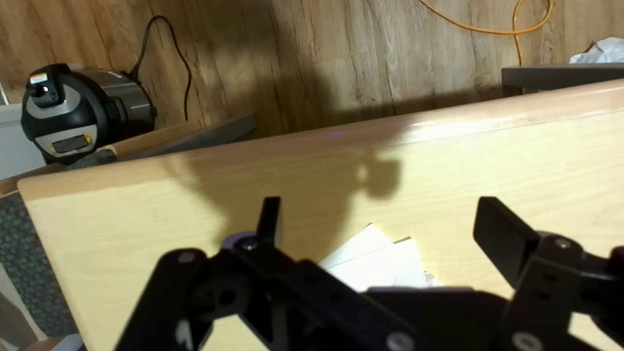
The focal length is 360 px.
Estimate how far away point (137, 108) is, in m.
1.115
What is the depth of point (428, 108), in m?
1.101
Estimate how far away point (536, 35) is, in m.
1.002
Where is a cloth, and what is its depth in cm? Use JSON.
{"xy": [377, 265], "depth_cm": 40.5}
